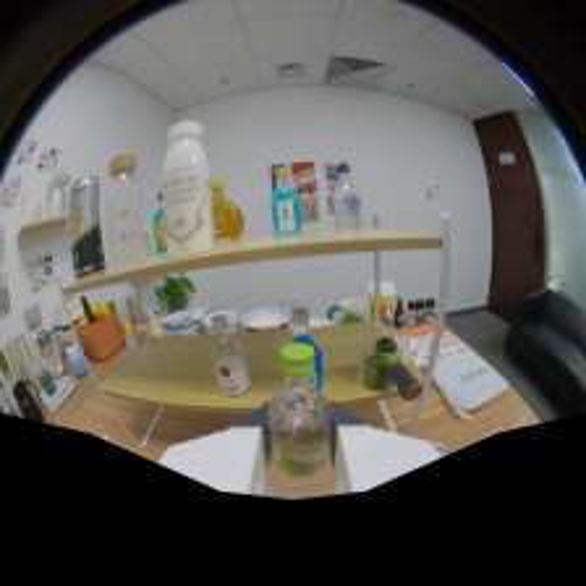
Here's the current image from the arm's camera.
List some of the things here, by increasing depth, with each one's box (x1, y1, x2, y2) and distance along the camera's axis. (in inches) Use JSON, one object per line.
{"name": "white bottle", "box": [162, 120, 215, 254], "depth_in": 7.2}
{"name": "clear glass bottle", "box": [105, 154, 146, 269], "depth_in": 7.9}
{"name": "blue bottle", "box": [290, 309, 322, 390], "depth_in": 9.1}
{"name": "clear glass bottle", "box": [212, 314, 251, 398], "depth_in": 9.2}
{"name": "blue bottle", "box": [272, 167, 301, 238], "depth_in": 11.1}
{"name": "clear glass bottle", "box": [335, 162, 364, 233], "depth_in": 11.1}
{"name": "clear glass bottle", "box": [212, 181, 243, 243], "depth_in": 11.7}
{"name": "clear glass bottle", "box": [152, 194, 167, 256], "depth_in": 11.8}
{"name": "white bowl", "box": [162, 309, 204, 335], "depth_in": 24.7}
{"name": "clear glass bottle", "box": [126, 298, 149, 343], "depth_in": 26.0}
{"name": "white bowl", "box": [204, 309, 241, 335], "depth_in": 26.5}
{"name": "white bowl", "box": [241, 306, 290, 332], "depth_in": 27.5}
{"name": "green potted plant", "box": [154, 272, 196, 317], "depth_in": 53.3}

